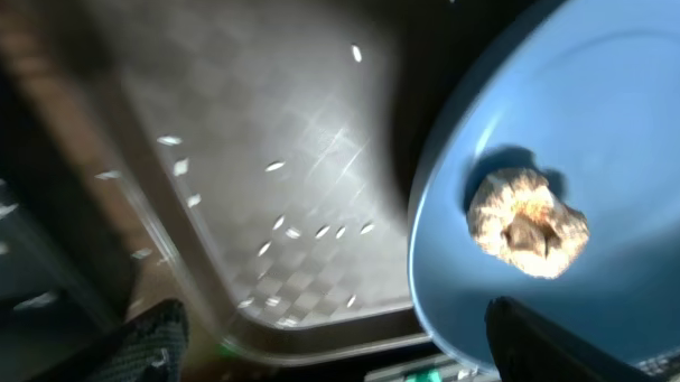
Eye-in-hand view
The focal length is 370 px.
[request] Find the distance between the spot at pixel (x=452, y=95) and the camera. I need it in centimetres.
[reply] 13.9
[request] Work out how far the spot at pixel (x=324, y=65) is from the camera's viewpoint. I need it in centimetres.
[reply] 13.6
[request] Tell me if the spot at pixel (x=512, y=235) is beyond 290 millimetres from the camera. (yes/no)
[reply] No
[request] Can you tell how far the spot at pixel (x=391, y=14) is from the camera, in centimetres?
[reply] 12.9
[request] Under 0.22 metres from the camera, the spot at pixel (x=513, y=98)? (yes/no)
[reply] Yes
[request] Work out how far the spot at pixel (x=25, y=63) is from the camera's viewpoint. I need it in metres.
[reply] 0.125
